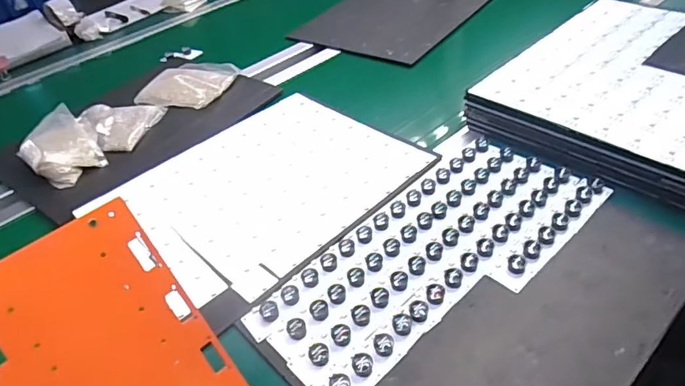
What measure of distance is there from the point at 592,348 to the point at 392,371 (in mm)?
216

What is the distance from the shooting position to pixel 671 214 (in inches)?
26.40

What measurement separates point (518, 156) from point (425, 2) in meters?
0.639

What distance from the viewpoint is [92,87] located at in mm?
1310

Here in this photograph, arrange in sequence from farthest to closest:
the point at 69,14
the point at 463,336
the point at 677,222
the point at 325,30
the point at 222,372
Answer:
1. the point at 69,14
2. the point at 325,30
3. the point at 677,222
4. the point at 463,336
5. the point at 222,372

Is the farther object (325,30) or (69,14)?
(69,14)

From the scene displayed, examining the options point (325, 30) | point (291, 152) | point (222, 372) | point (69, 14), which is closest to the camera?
point (222, 372)

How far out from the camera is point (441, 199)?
70.7 cm

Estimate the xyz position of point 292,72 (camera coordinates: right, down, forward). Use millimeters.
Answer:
(-109, -260, 1058)

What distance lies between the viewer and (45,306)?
1.338ft

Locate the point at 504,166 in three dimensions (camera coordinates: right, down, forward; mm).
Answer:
(247, -40, 750)

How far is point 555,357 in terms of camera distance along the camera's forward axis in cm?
51.7

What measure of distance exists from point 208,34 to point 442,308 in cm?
119.5

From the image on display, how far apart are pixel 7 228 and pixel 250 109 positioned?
1.512ft

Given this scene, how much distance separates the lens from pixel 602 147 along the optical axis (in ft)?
2.253

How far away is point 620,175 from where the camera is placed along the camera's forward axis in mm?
692

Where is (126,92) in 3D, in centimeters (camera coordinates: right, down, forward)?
(-46.1, -21.5, 104.2)

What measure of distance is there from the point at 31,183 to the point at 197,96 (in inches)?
13.18

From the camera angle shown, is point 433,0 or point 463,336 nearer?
point 463,336

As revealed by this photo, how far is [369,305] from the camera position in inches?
23.05

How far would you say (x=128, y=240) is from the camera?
44.9cm

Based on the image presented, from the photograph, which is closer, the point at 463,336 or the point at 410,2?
the point at 463,336

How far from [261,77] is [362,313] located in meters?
0.655
